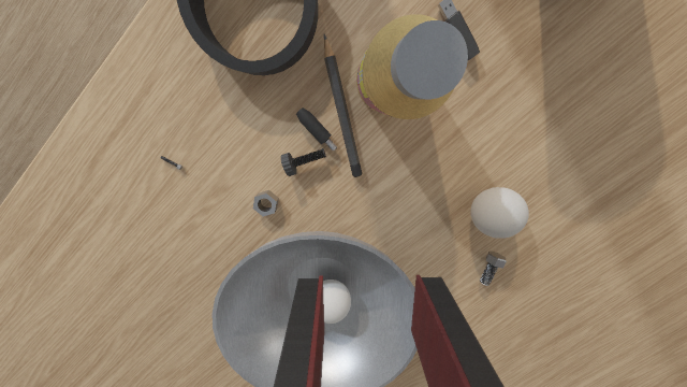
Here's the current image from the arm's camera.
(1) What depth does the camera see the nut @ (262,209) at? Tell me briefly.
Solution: Along the camera's viewing axis, the nut @ (262,209) is 9.8 in out.
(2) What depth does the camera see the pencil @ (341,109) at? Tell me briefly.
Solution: Along the camera's viewing axis, the pencil @ (341,109) is 8.7 in out.
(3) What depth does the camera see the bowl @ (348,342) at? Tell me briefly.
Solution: Along the camera's viewing axis, the bowl @ (348,342) is 11.2 in out.
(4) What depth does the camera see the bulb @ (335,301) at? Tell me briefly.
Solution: Along the camera's viewing axis, the bulb @ (335,301) is 9.6 in out.
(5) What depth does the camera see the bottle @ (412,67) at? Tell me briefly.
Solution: Along the camera's viewing axis, the bottle @ (412,67) is 4.6 in out.
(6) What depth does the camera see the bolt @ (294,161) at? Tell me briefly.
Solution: Along the camera's viewing axis, the bolt @ (294,161) is 9.1 in out.
